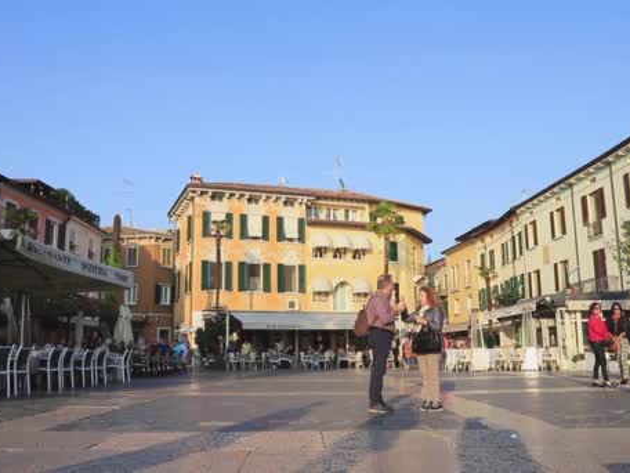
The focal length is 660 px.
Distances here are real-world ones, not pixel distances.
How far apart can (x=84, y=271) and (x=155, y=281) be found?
109ft

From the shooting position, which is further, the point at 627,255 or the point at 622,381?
the point at 627,255

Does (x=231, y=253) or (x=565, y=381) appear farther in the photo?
(x=231, y=253)

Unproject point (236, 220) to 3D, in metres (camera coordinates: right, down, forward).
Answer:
(-4.64, -0.94, 38.94)

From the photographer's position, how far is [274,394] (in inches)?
439

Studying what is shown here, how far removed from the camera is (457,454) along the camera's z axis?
186 inches

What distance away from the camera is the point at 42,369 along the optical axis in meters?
11.7

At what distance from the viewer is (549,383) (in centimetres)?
1409

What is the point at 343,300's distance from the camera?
1596 inches

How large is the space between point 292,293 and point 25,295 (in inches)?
950

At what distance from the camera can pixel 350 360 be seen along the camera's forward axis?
1292 inches

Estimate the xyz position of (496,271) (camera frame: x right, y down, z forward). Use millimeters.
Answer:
(11661, 2265, 42846)

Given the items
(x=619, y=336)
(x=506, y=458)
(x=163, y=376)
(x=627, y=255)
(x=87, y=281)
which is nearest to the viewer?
(x=506, y=458)

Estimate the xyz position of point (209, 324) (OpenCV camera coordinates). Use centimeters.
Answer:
(-523, 433, 3235)

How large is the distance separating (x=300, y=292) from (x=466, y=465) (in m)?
35.3

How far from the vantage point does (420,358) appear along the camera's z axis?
814 centimetres

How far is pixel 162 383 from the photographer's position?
15.3 meters

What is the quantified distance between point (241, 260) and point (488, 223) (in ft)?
55.7

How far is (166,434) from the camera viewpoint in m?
5.76

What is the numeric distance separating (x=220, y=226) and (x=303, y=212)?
5.95 metres

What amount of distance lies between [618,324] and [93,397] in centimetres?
941

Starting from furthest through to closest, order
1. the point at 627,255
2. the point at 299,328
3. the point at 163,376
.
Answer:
the point at 299,328 → the point at 627,255 → the point at 163,376

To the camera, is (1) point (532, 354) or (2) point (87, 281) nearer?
(2) point (87, 281)
